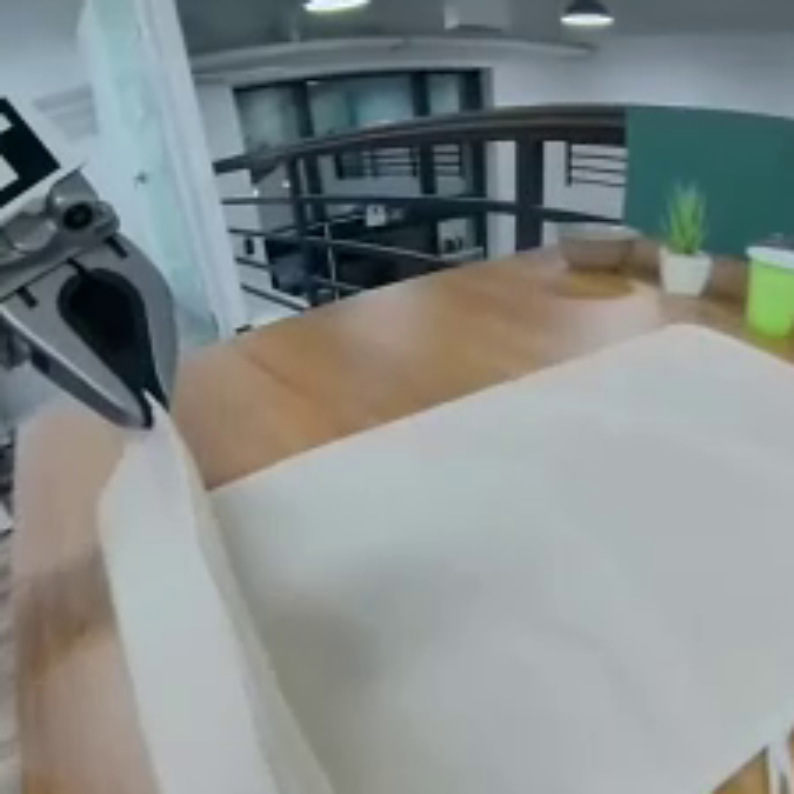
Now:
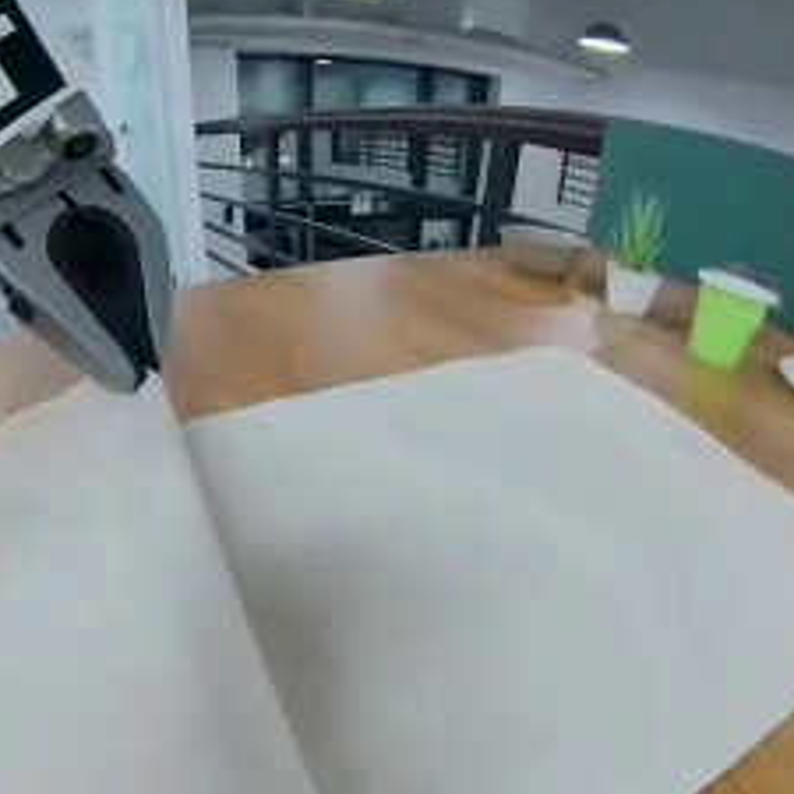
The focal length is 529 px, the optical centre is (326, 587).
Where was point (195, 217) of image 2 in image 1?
[225, 253]
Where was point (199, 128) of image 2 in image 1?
[216, 166]
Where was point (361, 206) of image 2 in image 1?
[375, 218]
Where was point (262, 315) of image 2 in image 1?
[364, 339]
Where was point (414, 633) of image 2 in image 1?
[598, 583]
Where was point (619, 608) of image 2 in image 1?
[746, 547]
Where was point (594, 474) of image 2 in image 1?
[698, 443]
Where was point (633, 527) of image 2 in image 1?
[740, 483]
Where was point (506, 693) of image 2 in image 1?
[680, 618]
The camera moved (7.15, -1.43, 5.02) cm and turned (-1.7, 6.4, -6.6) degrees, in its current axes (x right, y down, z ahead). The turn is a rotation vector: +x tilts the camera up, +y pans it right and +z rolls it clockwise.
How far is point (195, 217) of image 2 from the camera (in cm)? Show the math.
Same point in image 1: (225, 253)
Lens distortion: too large to triangulate
Estimated depth: about 240.1 cm
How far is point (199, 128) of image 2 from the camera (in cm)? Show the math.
Same point in image 1: (216, 166)
Lens distortion: too large to triangulate
Estimated depth: about 212.1 cm
